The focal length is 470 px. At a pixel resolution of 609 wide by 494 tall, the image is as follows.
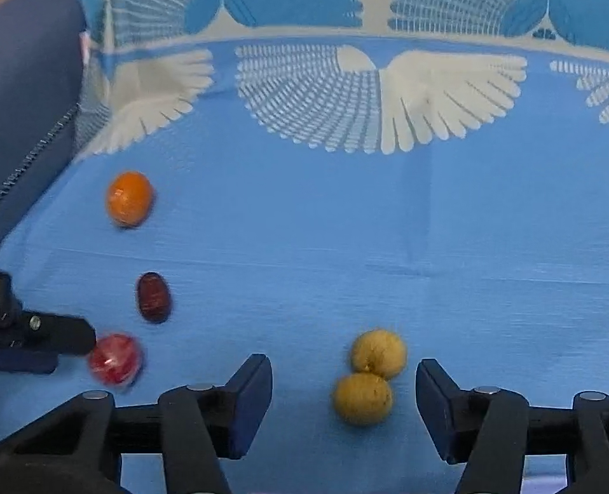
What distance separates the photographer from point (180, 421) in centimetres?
8.4

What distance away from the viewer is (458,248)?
277 millimetres

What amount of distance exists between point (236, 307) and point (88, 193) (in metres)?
0.207

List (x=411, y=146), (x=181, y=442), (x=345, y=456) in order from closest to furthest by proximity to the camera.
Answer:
1. (x=181, y=442)
2. (x=345, y=456)
3. (x=411, y=146)

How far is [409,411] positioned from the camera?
0.722 ft

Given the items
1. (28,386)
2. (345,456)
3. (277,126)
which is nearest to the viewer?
(345,456)

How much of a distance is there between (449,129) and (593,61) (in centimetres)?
18.0

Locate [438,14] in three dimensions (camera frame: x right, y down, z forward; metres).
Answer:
(0.120, -0.216, 0.391)

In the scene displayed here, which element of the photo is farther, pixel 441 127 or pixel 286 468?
pixel 441 127

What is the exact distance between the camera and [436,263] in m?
0.273

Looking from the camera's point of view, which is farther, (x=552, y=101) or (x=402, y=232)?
(x=552, y=101)

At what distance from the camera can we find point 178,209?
1.162 feet

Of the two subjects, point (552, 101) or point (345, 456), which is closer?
point (345, 456)

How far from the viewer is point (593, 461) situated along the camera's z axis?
0.058 metres

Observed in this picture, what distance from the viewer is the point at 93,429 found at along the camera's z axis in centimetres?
7.6

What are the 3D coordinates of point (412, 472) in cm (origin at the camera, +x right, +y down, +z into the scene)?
(4.9, 10.5, 19.9)

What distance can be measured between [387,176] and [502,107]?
0.403 ft

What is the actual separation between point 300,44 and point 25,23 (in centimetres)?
29.3

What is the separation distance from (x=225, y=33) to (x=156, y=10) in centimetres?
8.2

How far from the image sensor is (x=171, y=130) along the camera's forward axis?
0.437m

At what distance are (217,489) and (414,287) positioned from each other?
218 millimetres

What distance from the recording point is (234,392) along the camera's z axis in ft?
0.346

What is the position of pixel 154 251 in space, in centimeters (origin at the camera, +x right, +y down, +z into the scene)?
(-10.6, 0.3, 32.7)
